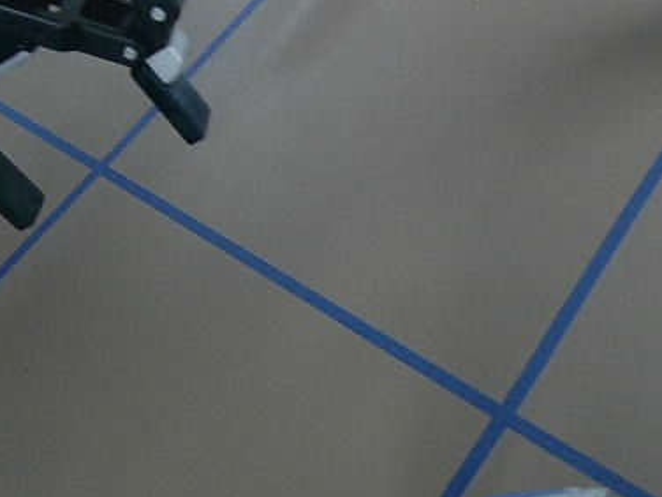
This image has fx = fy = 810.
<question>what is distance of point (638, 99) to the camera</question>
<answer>Approximately 614 mm</answer>
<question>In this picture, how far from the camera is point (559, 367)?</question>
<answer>Approximately 524 mm</answer>
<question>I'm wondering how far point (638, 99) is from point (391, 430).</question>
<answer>Approximately 309 mm</answer>
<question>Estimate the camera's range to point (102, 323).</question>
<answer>Approximately 619 mm</answer>
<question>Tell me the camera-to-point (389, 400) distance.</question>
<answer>Approximately 537 mm</answer>
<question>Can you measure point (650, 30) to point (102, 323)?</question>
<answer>Approximately 483 mm</answer>
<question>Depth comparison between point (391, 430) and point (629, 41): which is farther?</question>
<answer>Point (629, 41)</answer>
